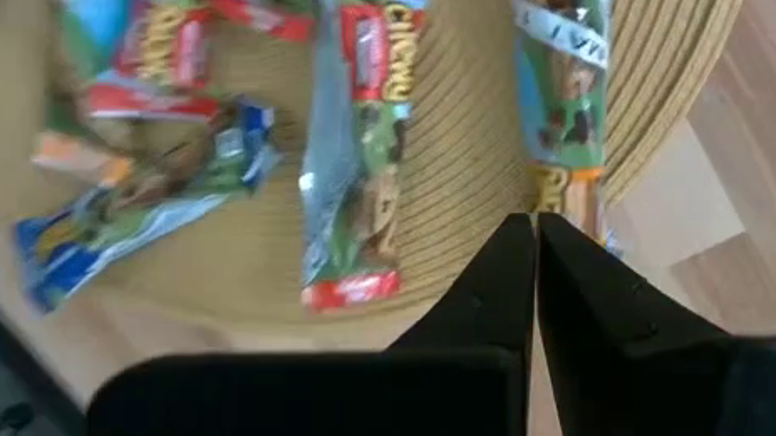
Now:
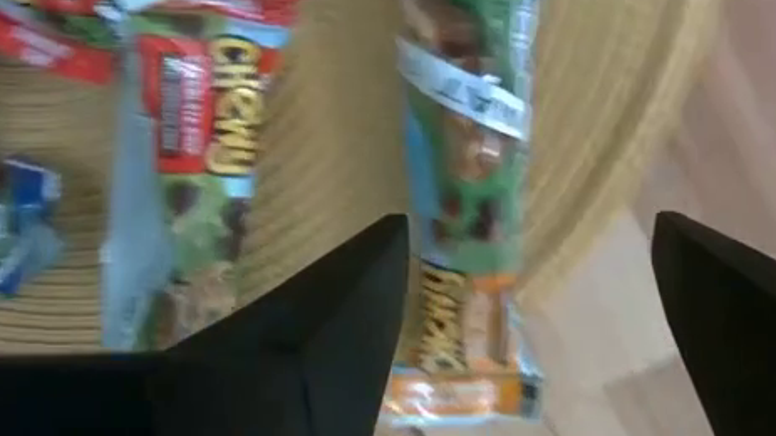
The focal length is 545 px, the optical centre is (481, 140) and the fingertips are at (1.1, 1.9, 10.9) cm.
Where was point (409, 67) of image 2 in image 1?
[523, 19]
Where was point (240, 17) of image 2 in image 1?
out of view
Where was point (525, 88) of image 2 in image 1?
[608, 31]
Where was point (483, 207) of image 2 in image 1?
[581, 118]
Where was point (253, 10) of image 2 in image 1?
out of view
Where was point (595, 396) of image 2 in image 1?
[664, 272]
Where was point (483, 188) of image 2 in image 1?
[580, 105]
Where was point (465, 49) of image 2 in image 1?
[564, 3]
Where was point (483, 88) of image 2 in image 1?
[579, 31]
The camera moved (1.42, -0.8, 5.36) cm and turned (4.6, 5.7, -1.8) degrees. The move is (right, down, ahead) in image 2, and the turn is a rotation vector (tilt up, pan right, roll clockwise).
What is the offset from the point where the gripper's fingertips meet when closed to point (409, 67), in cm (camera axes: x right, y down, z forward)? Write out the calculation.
Same point in image 1: (523, 19)
Lens distortion: small
Without the rotation = (523, 19) rotated by (-4.6, -5.7, 1.8) degrees = (471, 65)
Shift in x = 471 − 409 = 62 px
Pixels from centre = 471 − 481 = -10 px
Depth = (focal length × move right − pixels from centre × move ahead) / shift = (545 × 1.42 − (-10) × 5.36) / 62 = (773.9 − (-53.6)) / 62 = 827.5 / 62 = 13.3 cm
Right of the camera = (x − centre x) × depth / focal length = (409 − 481) × 13.3 / 545 = -1.8 cm
Down from the camera = (y − centre y) × depth / focal length = (67 − 140) × 13.3 / 545 = -1.8 cm
From the fingertips = (right, down, depth) − fingertips = (-1.8, -1.8, 13.3) − (1.1, 1.9, 10.9) = (-2.9, -3.7, 2.4) cm
If I closed now, would that point be between the fingertips? no
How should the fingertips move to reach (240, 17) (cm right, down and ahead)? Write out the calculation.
Same point in image 1: out of view, so can't triangulate
Depth by eye ≈ 13.2 cm
Right of the camera = (x − centre x) × depth / focal length = (240 − 481) × 13.2 / 545 = -5.8 cm
Down from the camera = (y − centre y) × depth / focal length = (17 − 140) × 13.2 / 545 = -3.0 cm
From the fingertips = (right, down, depth) − fingertips = (-5.8, -3.0, 13.2) − (1.1, 1.9, 10.9) = (-6.9, -4.9, 2.3) cm
If I closed now, would that point be between the fingertips? no
